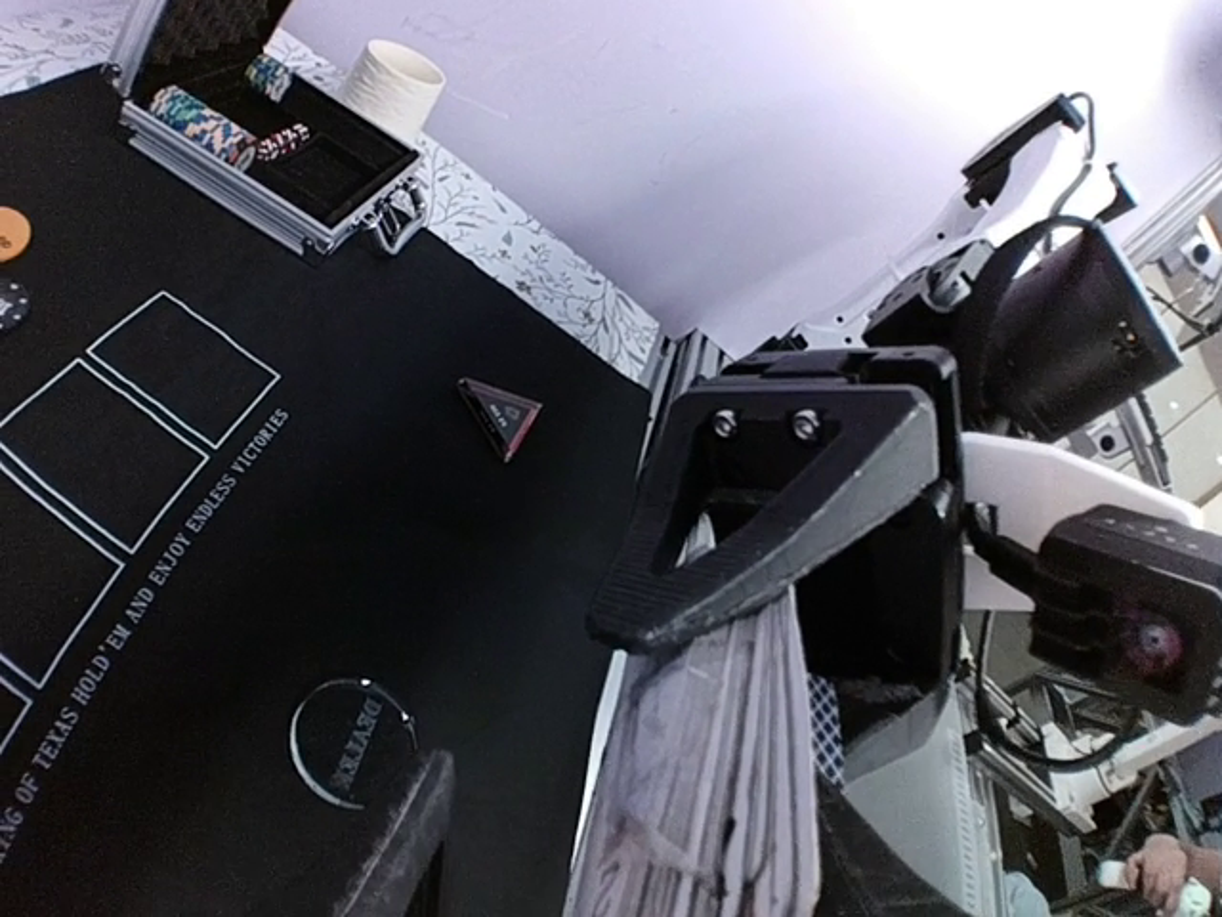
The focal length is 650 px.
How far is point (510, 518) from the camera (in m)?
0.409
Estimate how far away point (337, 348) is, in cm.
39.4
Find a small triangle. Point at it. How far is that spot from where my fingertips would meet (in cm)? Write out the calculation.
Where the fingertips would meet: at (607, 780), depth ≈ 9.4 cm
Small triangle: at (506, 415), depth ≈ 45.5 cm
Ahead = object depth − fingertip depth = 45.5 − 9.4 = 36.1 cm
Right of the fingertips ≈ -7.0 cm
Down from the fingertips ≈ -7.6 cm
Total distance = √(ahead² + right² + down²) = √(36.1² + (-7.0)² + (-7.6)²) = 37.5 cm
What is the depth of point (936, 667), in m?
0.146
